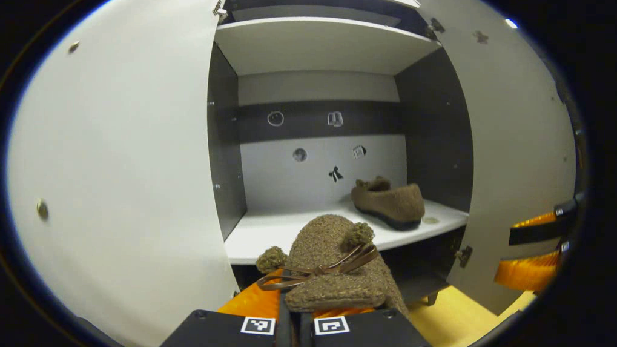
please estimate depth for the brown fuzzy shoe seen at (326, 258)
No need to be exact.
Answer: Approximately 13 cm
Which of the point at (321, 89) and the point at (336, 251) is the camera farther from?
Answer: The point at (321, 89)
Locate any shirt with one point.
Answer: I can't see the shirt here.
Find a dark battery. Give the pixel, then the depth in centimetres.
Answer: This photo doesn't show any dark battery.
